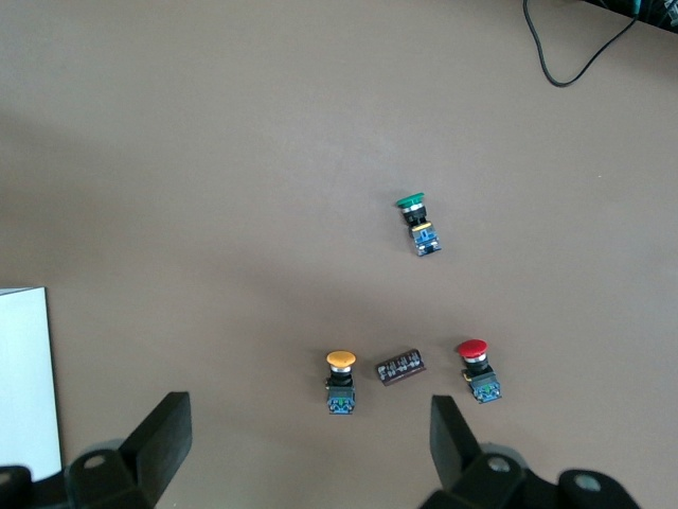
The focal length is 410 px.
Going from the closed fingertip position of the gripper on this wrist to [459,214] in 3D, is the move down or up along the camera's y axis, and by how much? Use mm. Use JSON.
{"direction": "up", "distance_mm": 116}

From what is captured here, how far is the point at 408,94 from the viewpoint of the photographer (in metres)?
0.540

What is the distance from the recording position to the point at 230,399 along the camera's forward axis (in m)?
0.589

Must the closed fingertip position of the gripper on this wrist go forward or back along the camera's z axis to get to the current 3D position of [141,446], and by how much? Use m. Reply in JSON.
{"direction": "back", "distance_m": 0.050}

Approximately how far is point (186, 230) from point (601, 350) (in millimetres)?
598

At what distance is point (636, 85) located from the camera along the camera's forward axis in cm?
52.9

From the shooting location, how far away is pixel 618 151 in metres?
0.537

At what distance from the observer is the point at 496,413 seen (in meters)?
0.577

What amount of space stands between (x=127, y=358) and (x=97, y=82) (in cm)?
38.7

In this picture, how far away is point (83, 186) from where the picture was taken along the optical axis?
567 millimetres

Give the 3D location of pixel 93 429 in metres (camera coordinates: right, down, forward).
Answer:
(-0.367, 0.257, 0.600)

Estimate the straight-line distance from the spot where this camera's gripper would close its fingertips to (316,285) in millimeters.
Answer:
406

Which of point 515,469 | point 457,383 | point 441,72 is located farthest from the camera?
point 457,383

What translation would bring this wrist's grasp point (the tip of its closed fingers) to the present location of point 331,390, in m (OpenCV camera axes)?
(-0.004, 0.121, 0.388)

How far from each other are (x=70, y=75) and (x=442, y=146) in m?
0.513

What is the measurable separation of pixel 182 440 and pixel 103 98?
1.855 feet

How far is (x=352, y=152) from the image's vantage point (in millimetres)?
550

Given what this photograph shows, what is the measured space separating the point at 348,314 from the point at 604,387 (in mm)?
373

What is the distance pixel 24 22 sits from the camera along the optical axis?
1.797ft

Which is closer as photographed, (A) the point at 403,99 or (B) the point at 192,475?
(A) the point at 403,99

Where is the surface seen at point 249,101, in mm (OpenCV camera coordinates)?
(-124, -208, 548)

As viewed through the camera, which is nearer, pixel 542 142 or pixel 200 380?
pixel 542 142

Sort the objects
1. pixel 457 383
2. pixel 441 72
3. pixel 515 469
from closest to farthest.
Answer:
pixel 515 469
pixel 441 72
pixel 457 383

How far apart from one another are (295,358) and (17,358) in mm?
355

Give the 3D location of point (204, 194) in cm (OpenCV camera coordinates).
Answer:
(-18.8, -8.5, 56.2)

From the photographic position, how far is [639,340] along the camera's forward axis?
1.837ft

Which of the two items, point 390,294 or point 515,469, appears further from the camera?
point 390,294
